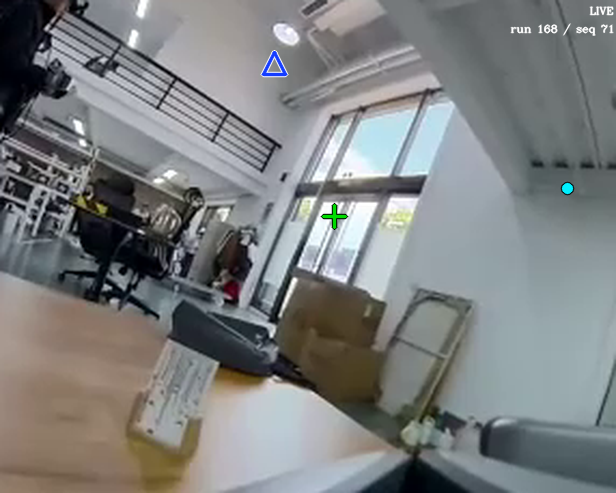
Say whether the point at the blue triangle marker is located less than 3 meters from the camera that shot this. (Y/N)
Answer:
N
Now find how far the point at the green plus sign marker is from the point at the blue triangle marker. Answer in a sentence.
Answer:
The distance is about 3.84 meters.
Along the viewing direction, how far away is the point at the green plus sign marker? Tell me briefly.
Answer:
Maybe 5.28 meters.
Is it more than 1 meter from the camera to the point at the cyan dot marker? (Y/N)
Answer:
Y
